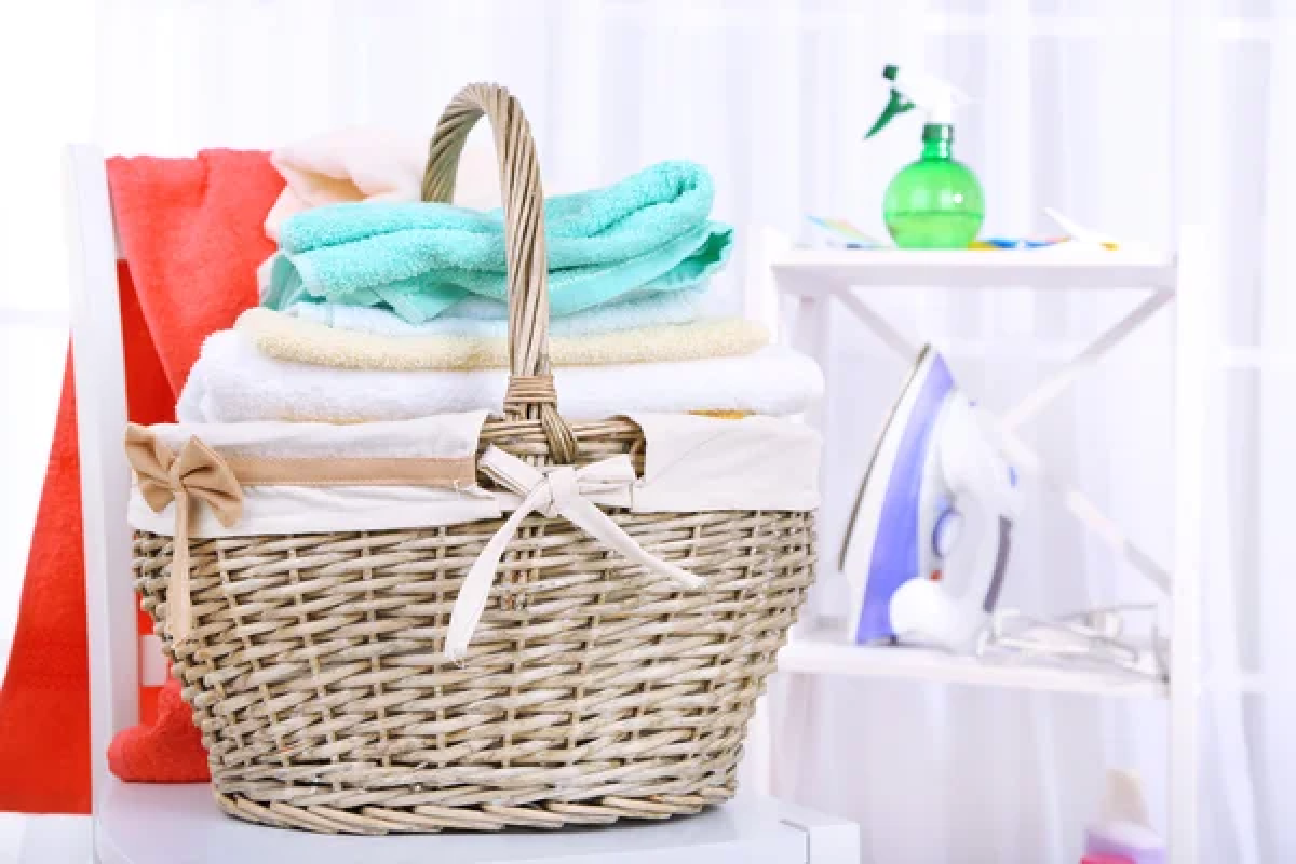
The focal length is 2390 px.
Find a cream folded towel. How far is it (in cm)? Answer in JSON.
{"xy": [441, 389], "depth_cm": 136.8}
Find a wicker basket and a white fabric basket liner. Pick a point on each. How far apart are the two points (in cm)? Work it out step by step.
Wicker basket: pixel (538, 655), depth ≈ 133.7 cm
White fabric basket liner: pixel (666, 476), depth ≈ 134.1 cm
Difference in the image plane ≈ 12.3 cm
Depth difference = 134.1 - 133.7 = 0.4 cm
Total distance = √(difference in the image plane² + depth difference²) = √(12.3² + 0.4²) = 12.3 cm
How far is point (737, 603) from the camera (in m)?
1.391
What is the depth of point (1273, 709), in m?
2.414
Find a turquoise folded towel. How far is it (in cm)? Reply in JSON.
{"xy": [474, 262], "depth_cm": 139.0}
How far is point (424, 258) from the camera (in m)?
1.379
